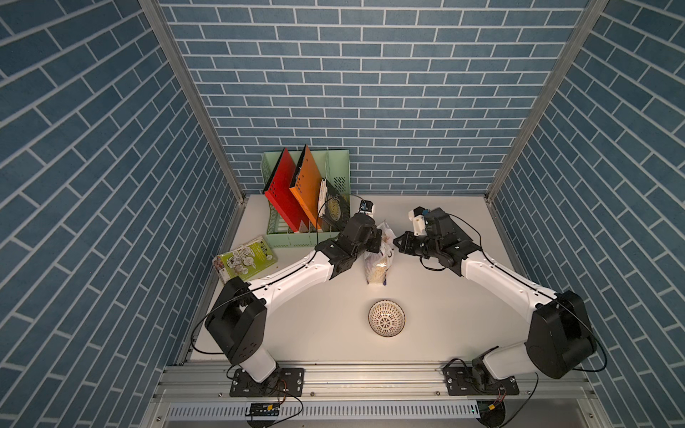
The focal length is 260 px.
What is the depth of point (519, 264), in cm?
106.4
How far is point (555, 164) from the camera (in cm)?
87.7
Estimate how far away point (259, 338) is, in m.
0.469
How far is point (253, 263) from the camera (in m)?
0.972
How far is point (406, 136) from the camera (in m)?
1.026
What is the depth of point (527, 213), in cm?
101.7
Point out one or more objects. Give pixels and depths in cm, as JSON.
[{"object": "mint green file crate", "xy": [333, 166], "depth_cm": 105.6}, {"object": "red perforated divider", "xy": [277, 188], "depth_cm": 86.5}]
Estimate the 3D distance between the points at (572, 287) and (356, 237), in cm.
71.1
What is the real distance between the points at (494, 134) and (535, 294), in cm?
74.9
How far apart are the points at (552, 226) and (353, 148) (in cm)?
76.4
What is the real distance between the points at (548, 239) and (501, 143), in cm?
41.2
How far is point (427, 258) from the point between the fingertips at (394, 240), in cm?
14.3
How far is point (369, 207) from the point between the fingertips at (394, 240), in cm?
19.0
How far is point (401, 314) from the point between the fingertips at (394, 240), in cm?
23.4
